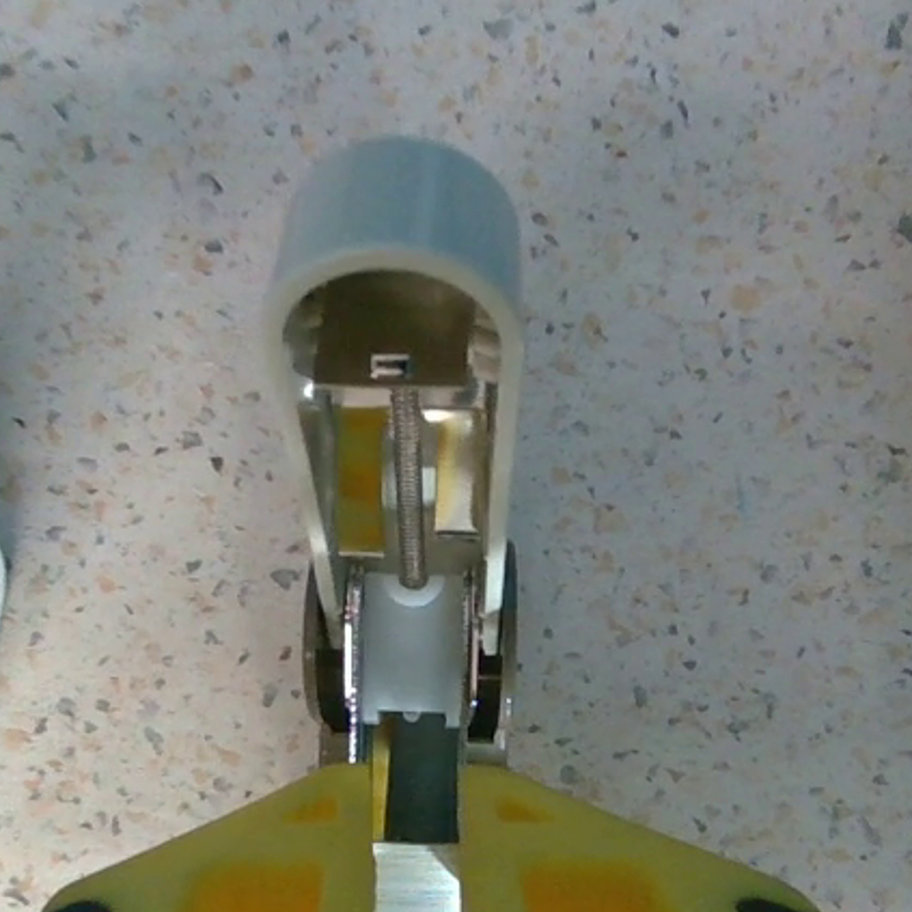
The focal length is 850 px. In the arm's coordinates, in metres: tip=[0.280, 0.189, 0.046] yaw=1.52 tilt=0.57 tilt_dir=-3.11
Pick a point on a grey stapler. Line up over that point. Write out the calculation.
Grey stapler: at (399, 214)
Spot straight below the gripper: (425, 782)
Error right in the image ≈ 0.001 m
Error up in the image ≈ 0.051 m
Image right, in the arm's axes = (cos(yaw), sin(yaw)) = (cos(1.52), sin(1.52)) = (0.051, 0.999)
Image up, in the arm's axes = (-sin(yaw), cos(yaw)) = (-0.999, 0.051)
Move = error right * image right + error up * image up = 0.001 * (0.051, 0.999) + 0.051 * (-0.999, 0.051) = (-0.051, 0.004) m
Target = tip + move = (0.280, 0.189) + (-0.051, 0.004) = (0.229, 0.193) m
Distance to move = sqrt((-0.051)^2 + 0.004^2) = 0.051 m
Already lined up (within 0.02 m)? 0.051 >= 0.02, so no
